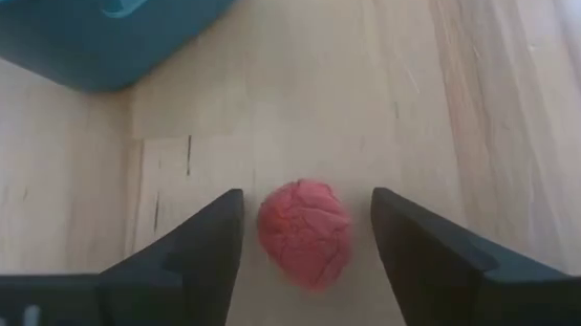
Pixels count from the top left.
Prompt: Give me the range from the camera to the small pink ball at (304, 234). In cm, please.
Response: about 9.2 cm

Prompt: How wide does the small pink ball at (304, 234) measure, in cm?
Response: about 2.5 cm

